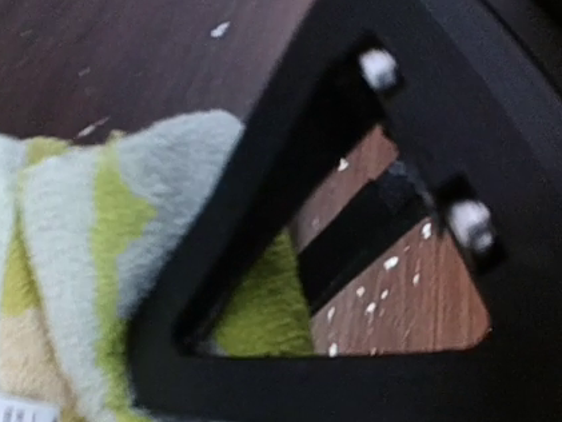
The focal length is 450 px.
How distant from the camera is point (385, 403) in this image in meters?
0.043

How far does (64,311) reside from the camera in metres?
0.079

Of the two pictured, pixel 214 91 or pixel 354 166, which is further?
pixel 354 166

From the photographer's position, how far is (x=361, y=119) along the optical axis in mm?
61

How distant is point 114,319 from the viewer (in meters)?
0.081

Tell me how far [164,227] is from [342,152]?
0.041 m

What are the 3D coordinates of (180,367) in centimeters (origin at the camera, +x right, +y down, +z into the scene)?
(-1.6, 2.4, 6.6)

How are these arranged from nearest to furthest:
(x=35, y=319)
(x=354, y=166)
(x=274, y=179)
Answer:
(x=274, y=179)
(x=35, y=319)
(x=354, y=166)

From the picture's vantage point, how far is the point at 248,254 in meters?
0.068

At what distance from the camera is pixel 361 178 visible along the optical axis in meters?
0.166

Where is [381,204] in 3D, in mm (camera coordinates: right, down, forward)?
(22, -1, 95)

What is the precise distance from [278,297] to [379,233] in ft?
0.093

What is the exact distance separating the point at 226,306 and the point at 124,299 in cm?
2.2

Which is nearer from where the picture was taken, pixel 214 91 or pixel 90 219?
pixel 90 219

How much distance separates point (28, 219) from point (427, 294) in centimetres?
14.8

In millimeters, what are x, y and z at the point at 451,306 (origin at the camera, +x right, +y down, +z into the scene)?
(75, 41, 184)

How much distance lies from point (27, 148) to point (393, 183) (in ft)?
0.271

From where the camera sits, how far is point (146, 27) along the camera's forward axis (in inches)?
4.84

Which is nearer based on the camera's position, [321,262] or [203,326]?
[203,326]

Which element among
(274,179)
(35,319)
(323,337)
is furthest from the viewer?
(323,337)

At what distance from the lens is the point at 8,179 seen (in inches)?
3.42

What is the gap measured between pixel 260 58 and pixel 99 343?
0.358 feet

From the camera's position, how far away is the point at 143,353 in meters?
0.074
